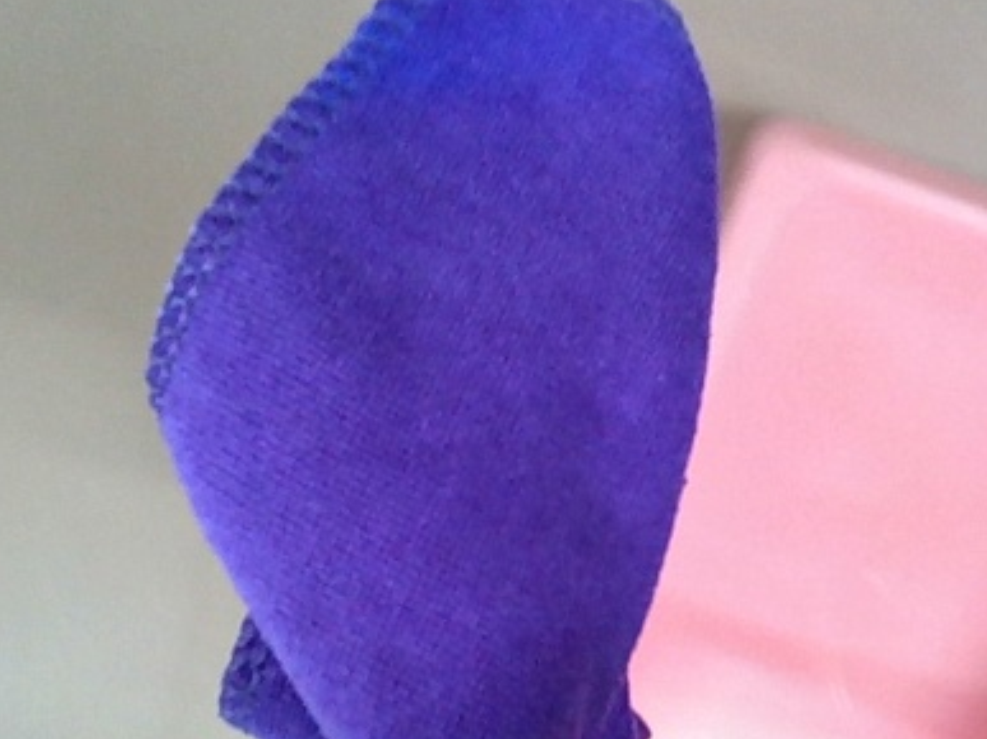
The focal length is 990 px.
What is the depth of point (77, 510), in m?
0.43
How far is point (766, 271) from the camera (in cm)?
34.0
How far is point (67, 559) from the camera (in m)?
0.45
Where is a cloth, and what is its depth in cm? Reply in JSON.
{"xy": [434, 335], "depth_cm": 13.4}
